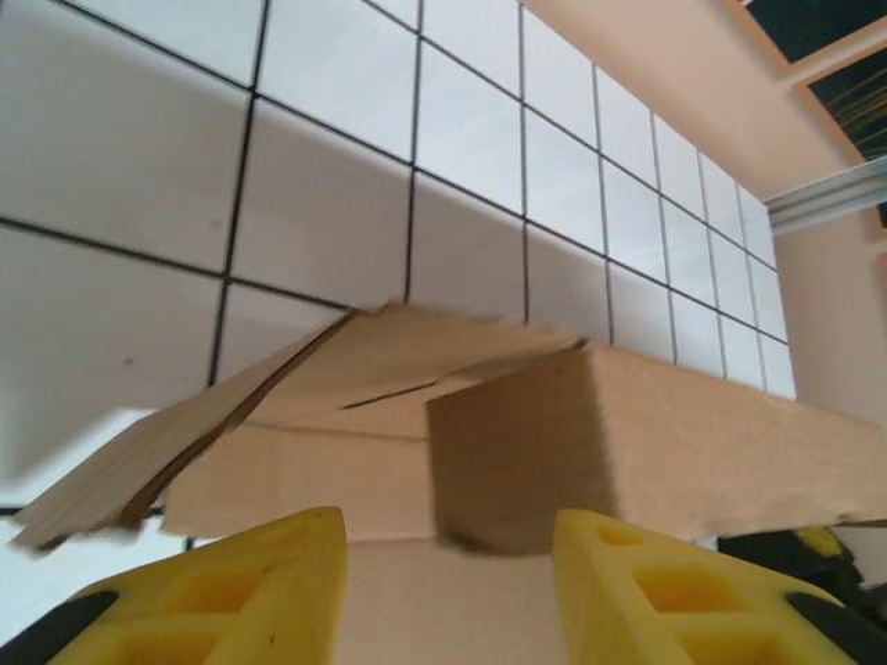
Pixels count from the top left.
Relative to the gripper, how far over to the left or right is the paper box at (x=543, y=423)? Report lengths in millimetres.
23mm to the right, roughly.
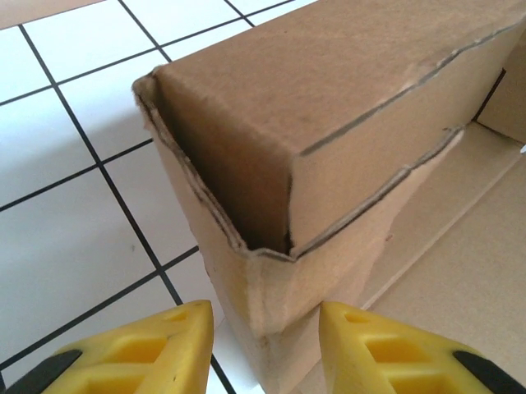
Relative to the gripper, how far over to the left or right is the cardboard at (x=15, y=16)? Report lengths in millimetres.
244mm to the left, roughly.
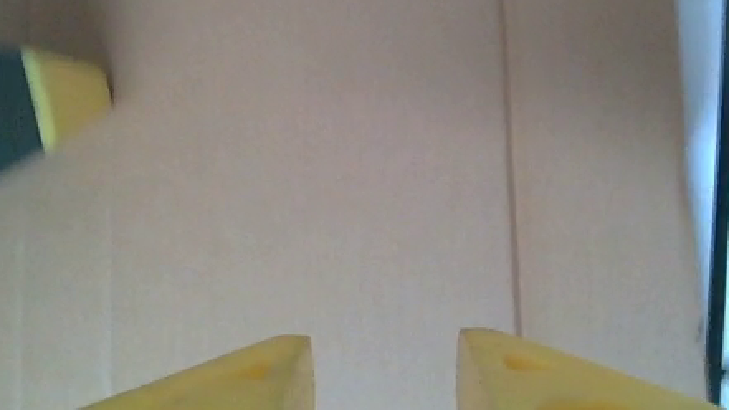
Relative to the gripper, how far over to the left or right is the cardboard at (x=331, y=159)? Report lengths in millimetres.
15mm to the left, roughly.
